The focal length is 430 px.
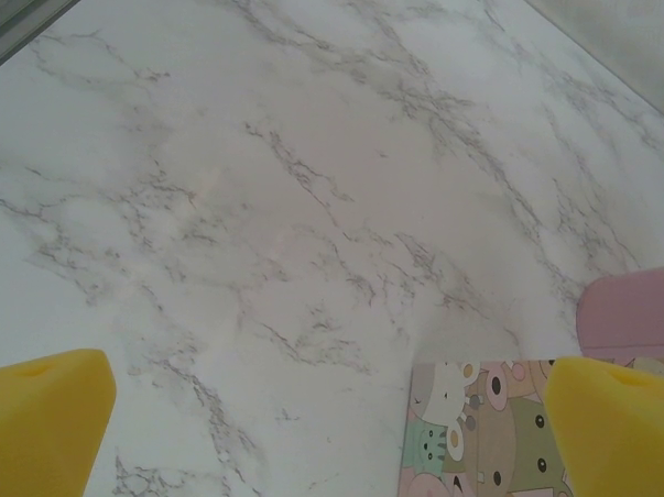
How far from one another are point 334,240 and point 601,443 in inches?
9.59

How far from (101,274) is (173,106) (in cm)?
12.6

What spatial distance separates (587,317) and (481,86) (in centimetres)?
22.9

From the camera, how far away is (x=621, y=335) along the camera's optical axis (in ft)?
1.093

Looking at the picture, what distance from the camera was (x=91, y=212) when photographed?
0.262m

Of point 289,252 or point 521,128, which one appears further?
point 521,128

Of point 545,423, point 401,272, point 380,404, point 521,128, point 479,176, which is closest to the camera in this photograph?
point 545,423

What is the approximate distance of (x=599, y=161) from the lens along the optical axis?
1.430 feet

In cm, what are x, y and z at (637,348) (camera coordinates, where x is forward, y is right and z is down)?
(32.2, 22.8, 7.4)

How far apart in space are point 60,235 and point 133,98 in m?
0.106

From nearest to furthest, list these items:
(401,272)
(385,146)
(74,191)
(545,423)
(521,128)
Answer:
(545,423), (74,191), (401,272), (385,146), (521,128)

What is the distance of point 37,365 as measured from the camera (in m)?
0.082

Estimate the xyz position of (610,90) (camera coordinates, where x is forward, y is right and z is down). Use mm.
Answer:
(473, 309, -175)

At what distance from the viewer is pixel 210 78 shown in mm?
312

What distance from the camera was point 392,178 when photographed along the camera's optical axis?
34.4 cm

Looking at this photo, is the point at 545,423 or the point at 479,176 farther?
the point at 479,176

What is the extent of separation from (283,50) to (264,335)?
0.224m

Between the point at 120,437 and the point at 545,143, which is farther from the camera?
the point at 545,143

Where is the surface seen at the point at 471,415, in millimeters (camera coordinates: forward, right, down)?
(240, 78, 93)

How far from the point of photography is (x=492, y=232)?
0.365 m

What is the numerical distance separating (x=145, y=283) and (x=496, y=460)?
22.0 centimetres

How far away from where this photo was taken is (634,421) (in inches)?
2.74

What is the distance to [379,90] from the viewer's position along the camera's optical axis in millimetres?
362
